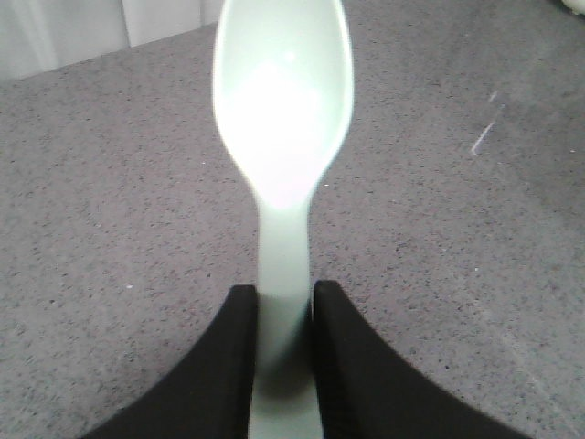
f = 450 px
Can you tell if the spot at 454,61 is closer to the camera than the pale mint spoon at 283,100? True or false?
False

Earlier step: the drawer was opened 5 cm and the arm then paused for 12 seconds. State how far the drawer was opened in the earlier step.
5 cm

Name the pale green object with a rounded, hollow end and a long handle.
It is a spoon.

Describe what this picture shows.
A pale mint spoon is held upright by dark gripper fingers above a speckled grey surface.

